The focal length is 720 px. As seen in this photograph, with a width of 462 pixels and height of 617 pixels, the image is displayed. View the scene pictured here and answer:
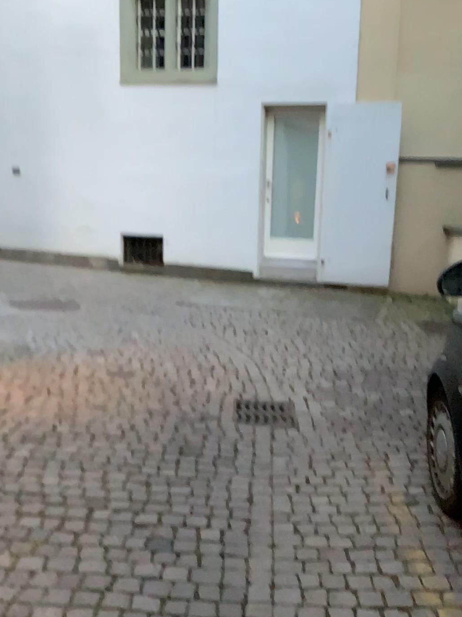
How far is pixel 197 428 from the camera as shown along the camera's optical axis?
3934 millimetres

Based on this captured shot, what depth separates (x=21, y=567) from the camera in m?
2.45

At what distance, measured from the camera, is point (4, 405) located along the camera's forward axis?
413 cm

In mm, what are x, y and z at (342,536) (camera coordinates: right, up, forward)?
(437, -894, 2788)

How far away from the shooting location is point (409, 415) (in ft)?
14.0

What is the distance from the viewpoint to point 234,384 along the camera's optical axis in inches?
189

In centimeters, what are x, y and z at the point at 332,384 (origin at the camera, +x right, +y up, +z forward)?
(69, -52, 488)

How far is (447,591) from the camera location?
2.39 meters

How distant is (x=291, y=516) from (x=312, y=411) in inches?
54.6

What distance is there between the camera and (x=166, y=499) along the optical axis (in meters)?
3.05

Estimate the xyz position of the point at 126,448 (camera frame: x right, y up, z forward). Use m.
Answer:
(-0.52, -0.70, 3.58)

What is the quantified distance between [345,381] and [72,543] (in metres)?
2.74

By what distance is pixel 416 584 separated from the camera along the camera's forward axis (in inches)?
95.9

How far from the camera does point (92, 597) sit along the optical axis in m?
2.30
